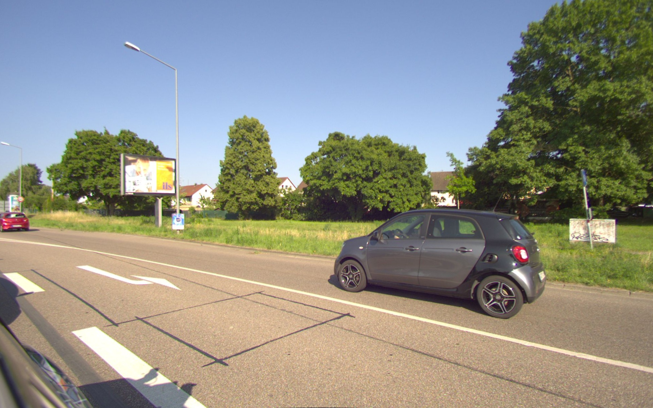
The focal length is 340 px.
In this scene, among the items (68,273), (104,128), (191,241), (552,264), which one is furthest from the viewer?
(104,128)

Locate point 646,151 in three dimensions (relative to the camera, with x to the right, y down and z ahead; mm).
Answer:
(28122, -4293, 29363)

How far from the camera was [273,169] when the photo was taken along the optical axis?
5121 cm

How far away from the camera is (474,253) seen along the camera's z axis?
4.94 m

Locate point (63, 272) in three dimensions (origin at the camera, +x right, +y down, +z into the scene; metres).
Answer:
(-6.37, 1.68, 8.39)

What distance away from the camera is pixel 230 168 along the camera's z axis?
48517 millimetres

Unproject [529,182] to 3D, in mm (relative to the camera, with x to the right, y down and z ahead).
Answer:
(18275, -1763, 29756)

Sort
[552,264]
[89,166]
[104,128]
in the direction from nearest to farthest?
[552,264], [89,166], [104,128]

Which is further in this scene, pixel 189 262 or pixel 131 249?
pixel 131 249

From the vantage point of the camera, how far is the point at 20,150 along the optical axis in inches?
1509

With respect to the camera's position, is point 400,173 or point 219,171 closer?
point 400,173

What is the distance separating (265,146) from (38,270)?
4234cm

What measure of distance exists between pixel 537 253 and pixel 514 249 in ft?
0.90

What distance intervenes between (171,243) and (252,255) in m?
6.94

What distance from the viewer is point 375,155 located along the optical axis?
120 feet

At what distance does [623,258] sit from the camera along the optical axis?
13.1ft

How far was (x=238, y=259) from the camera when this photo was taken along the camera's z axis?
430 inches

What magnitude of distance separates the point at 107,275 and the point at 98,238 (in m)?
14.4

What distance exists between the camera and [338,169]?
119ft

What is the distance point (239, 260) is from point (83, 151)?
182ft

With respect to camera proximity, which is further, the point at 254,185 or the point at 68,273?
the point at 254,185

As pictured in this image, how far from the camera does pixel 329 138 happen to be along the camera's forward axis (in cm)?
4355

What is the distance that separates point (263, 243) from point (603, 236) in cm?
1164
